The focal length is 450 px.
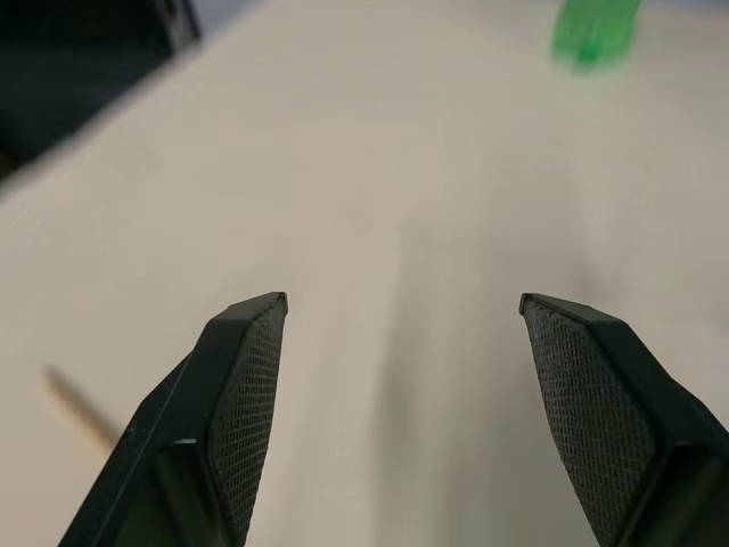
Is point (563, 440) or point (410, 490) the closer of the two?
point (563, 440)

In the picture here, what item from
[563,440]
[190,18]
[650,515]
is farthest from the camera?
[190,18]

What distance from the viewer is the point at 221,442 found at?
6.3 centimetres

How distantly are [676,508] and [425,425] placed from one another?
12.9 cm

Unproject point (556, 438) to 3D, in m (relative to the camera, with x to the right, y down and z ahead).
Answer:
(0.037, 0.032, 0.087)

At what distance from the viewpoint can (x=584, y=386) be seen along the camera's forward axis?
75mm

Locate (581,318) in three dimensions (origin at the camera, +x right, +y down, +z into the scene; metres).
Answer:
(0.038, 0.008, 0.079)

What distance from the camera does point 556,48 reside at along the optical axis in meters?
0.38

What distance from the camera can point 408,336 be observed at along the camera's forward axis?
0.699 feet

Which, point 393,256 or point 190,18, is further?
point 190,18

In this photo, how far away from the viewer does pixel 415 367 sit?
0.663 ft

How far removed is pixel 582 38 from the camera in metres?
0.36

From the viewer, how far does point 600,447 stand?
2.76 inches

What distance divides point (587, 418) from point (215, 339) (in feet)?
0.20

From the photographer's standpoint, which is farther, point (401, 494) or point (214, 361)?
point (401, 494)

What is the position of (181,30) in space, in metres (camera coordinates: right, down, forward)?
(-0.351, -0.467, 0.855)

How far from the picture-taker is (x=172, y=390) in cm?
6.6

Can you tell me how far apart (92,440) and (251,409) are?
0.15m

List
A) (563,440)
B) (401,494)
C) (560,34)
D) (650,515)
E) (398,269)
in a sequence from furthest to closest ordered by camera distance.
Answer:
(560,34)
(398,269)
(401,494)
(563,440)
(650,515)

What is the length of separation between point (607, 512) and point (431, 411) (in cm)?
12.1

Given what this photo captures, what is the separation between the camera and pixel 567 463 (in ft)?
0.27

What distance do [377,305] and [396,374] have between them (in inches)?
1.53
